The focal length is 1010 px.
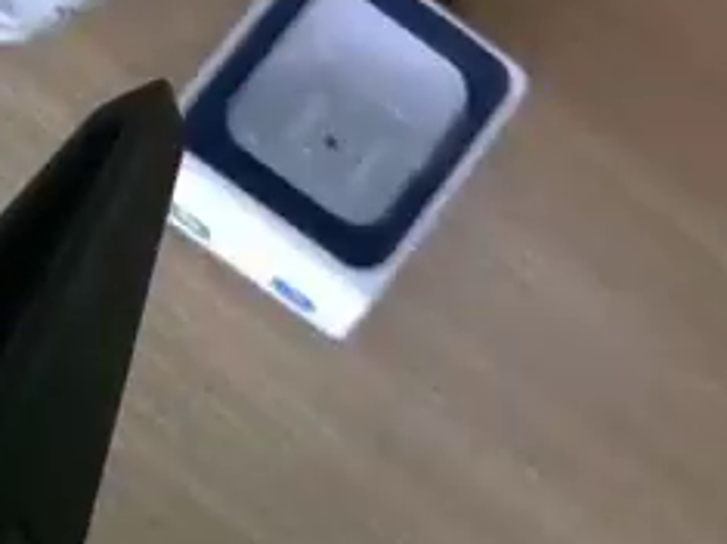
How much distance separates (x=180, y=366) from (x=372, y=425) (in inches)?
2.92

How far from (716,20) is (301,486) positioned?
0.894 ft

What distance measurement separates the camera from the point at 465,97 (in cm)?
34.7

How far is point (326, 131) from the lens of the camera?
13.50 inches

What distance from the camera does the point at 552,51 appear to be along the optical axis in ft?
1.392

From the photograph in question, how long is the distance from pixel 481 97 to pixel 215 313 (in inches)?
5.07

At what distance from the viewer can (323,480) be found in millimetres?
388

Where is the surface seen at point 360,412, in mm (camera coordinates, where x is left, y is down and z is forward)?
(-1, 52, 392)

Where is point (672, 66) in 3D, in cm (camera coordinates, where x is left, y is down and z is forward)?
(-14.0, -9.2, 43.3)

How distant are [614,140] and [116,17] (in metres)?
0.210

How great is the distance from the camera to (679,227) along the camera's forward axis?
42.3 cm

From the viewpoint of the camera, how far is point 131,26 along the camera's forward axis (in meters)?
0.398

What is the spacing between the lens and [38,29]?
387mm

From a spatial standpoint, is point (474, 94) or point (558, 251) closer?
point (474, 94)

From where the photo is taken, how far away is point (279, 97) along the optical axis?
0.343m

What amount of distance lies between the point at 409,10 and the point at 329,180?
2.62 inches

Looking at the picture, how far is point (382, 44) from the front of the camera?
13.62 inches

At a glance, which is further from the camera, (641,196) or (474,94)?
(641,196)

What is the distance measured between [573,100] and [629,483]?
161mm

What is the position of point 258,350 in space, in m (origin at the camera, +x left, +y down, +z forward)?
(0.037, 0.028, 0.390)
